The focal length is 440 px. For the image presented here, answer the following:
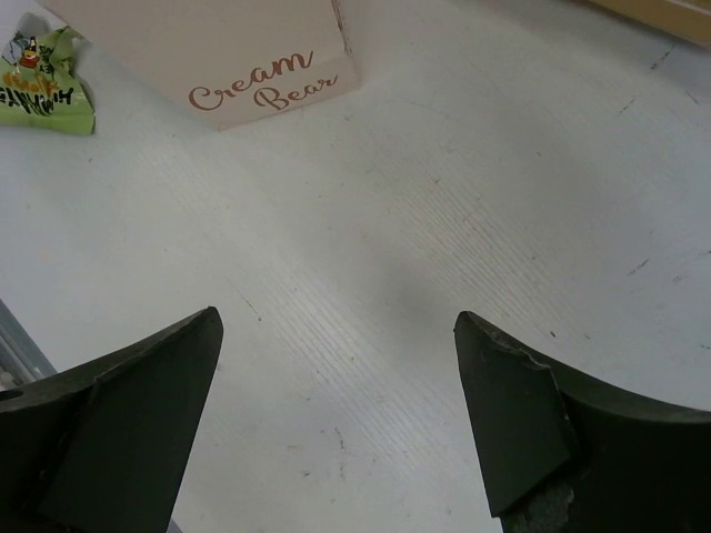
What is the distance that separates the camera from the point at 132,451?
0.301ft

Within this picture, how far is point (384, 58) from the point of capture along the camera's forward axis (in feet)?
0.984

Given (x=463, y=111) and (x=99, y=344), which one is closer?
(x=463, y=111)

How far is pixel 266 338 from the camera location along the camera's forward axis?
0.313 m

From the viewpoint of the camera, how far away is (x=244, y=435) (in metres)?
0.315

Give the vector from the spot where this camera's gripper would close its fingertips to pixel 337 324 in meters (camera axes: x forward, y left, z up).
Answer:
(0.156, 0.007, -0.020)

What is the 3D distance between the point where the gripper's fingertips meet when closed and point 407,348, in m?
0.158

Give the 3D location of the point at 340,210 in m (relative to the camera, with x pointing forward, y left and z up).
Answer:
(0.305, 0.011, 0.044)

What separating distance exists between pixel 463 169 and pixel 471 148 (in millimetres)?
15

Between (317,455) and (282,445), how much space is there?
0.085 feet

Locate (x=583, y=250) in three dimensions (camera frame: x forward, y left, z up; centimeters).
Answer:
(28.1, -14.8, 1.5)

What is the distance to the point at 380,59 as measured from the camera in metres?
0.300

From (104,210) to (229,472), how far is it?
22.0cm

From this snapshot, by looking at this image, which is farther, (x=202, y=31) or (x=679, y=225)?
(x=679, y=225)

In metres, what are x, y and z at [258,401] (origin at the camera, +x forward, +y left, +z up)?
(0.314, 0.070, -0.093)

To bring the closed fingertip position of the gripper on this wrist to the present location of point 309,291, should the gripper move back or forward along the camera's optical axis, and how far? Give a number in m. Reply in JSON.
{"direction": "forward", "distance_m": 0.159}

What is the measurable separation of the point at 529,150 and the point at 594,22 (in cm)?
9.2

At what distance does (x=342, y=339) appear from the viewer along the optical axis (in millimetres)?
305

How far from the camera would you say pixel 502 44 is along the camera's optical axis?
0.288m

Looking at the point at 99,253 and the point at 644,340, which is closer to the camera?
the point at 644,340

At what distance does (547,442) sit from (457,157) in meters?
0.241

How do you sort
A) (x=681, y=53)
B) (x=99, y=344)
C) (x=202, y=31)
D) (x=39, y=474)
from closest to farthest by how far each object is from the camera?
(x=39, y=474)
(x=202, y=31)
(x=681, y=53)
(x=99, y=344)

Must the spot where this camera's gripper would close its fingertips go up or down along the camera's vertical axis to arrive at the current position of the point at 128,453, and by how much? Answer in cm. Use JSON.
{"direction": "down", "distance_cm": 2.1}

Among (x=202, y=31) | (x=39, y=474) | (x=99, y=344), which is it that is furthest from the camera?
(x=99, y=344)

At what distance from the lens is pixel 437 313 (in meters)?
0.295

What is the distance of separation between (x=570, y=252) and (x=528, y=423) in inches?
8.82

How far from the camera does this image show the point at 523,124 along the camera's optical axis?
28.6 cm
